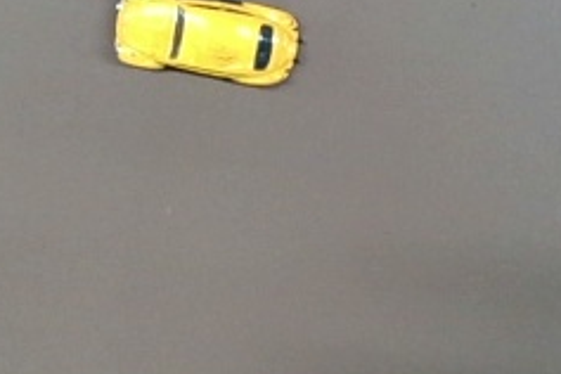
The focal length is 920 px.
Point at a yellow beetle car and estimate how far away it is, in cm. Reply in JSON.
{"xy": [171, 29], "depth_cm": 51.7}
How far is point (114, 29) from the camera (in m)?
0.550
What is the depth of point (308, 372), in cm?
58.8
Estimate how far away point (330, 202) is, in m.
0.566
